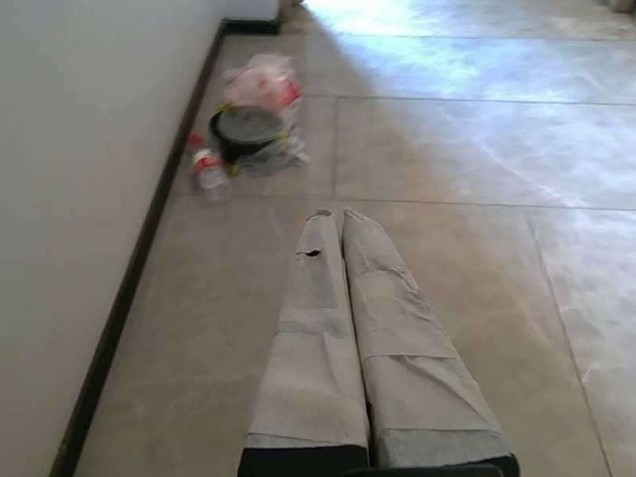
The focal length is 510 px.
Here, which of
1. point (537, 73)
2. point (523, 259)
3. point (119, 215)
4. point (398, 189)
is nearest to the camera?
point (119, 215)

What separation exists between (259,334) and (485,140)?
760mm

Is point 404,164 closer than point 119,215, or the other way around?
point 119,215

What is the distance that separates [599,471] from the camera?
0.716 metres

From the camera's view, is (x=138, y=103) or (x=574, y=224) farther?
(x=574, y=224)

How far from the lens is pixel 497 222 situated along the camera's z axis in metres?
1.062

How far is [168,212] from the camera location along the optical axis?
107.0 centimetres

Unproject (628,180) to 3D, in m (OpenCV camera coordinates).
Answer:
(0.688, -0.127, 1.157)

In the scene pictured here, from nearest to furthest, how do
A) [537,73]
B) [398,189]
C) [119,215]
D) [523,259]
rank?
[119,215] → [523,259] → [398,189] → [537,73]

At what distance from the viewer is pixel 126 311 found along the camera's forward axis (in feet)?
2.913

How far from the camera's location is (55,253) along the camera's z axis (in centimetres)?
66.2

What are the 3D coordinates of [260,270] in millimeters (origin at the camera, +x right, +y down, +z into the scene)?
(-112, 62, 962)

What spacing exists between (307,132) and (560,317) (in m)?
0.713

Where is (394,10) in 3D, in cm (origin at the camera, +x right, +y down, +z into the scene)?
(25.9, -78.4, 177.6)

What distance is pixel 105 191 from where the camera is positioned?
2.663 feet

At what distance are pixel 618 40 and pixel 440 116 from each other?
76.0cm

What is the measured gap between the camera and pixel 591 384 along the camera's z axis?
0.809m

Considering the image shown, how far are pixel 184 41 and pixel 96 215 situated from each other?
2.052 feet

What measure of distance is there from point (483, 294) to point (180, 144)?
0.759 m

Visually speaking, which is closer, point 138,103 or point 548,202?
point 138,103

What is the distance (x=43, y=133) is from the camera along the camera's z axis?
62.9cm

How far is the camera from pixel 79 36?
70.9cm

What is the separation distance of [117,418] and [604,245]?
94.7 cm
